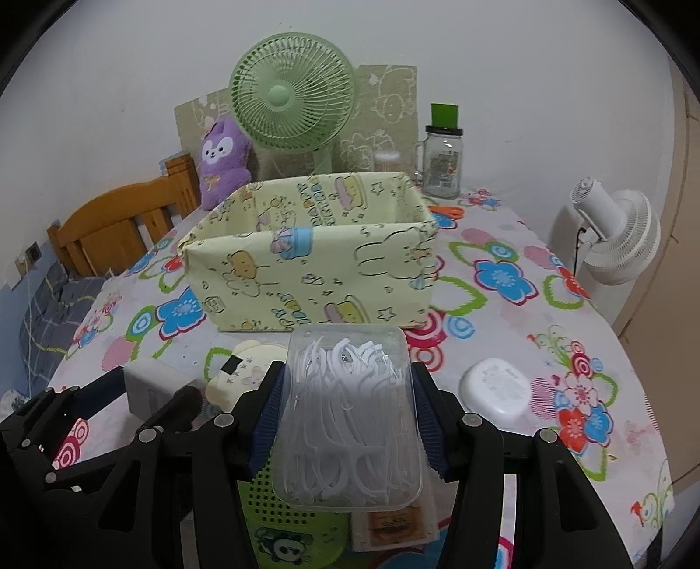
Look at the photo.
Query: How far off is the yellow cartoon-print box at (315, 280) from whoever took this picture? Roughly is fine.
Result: I'd estimate 7 inches.
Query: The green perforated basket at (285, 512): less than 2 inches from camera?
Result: no
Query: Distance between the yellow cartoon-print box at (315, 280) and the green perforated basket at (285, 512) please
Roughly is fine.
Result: The distance is about 6 inches.
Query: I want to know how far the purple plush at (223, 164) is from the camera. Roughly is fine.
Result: About 19 inches from the camera.
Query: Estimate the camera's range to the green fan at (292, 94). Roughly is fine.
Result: Roughly 12 inches.
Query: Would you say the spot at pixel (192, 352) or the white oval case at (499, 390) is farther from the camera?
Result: The spot at pixel (192, 352), by depth.
